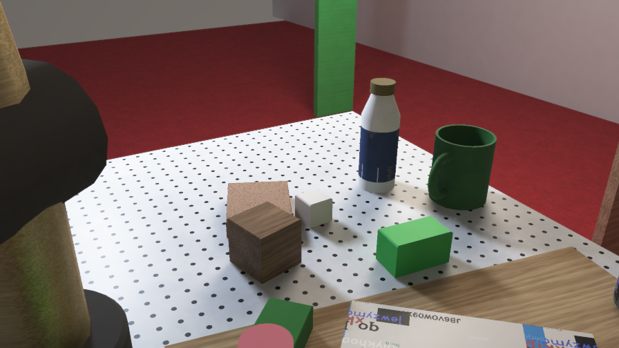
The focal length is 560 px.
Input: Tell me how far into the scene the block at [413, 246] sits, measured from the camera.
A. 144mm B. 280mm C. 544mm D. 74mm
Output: C. 544mm
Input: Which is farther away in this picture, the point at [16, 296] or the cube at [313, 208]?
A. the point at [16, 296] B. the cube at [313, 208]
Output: B. the cube at [313, 208]
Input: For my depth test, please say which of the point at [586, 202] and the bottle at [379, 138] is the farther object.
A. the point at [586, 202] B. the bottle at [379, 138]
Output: A. the point at [586, 202]
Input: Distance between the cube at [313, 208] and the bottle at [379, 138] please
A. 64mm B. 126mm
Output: B. 126mm
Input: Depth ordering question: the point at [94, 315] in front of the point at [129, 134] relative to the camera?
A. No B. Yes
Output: B. Yes
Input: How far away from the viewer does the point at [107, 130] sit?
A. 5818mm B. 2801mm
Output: B. 2801mm
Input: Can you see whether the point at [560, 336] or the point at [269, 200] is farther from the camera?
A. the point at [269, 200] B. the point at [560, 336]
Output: A. the point at [269, 200]
